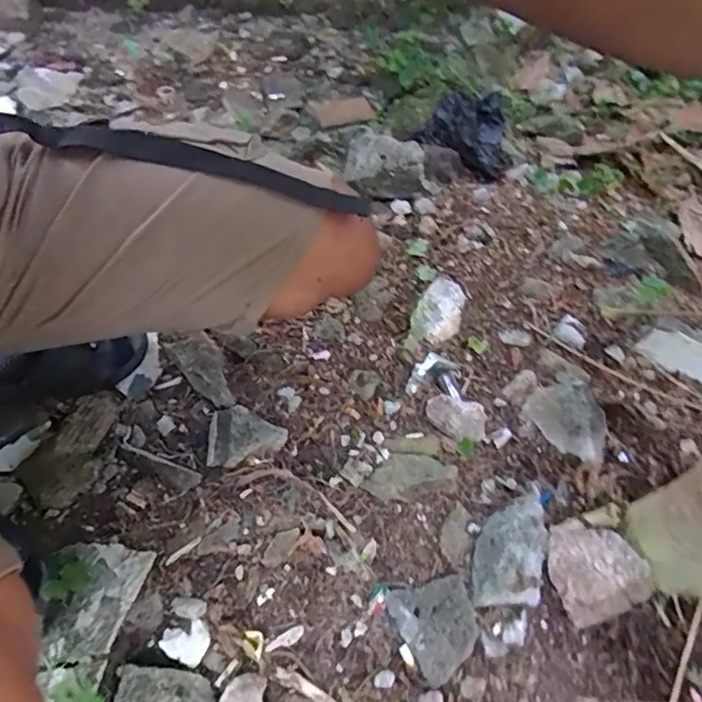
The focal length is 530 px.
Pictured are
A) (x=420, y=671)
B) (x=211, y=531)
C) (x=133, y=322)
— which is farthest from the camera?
(x=211, y=531)

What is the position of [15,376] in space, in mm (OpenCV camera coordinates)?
(-373, 28, 584)

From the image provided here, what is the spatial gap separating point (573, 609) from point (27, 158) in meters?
0.61

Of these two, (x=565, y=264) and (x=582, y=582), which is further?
(x=565, y=264)

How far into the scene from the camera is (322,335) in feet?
2.36

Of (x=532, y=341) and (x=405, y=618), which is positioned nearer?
(x=405, y=618)

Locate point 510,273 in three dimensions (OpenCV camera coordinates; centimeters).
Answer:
(23.4, -11.4, 77.1)

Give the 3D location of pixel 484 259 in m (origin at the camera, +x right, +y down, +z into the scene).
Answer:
(0.200, -0.137, 0.788)

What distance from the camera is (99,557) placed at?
0.52m

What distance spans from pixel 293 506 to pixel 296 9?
102.0 centimetres

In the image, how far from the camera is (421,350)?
680mm

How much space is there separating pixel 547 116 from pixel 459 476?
0.74 metres

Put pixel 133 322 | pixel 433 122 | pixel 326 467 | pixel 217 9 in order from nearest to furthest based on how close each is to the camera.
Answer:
pixel 133 322 → pixel 326 467 → pixel 433 122 → pixel 217 9

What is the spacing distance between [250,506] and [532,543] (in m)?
0.30

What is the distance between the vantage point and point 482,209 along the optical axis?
850mm

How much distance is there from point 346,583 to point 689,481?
342 millimetres

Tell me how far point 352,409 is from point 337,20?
34.44 inches

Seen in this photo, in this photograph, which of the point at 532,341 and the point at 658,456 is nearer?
the point at 658,456

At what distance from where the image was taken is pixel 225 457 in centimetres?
57.6

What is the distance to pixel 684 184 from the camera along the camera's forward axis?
917mm

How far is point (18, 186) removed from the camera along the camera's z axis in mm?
394

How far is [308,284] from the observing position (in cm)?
47.7

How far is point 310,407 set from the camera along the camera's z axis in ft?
2.13
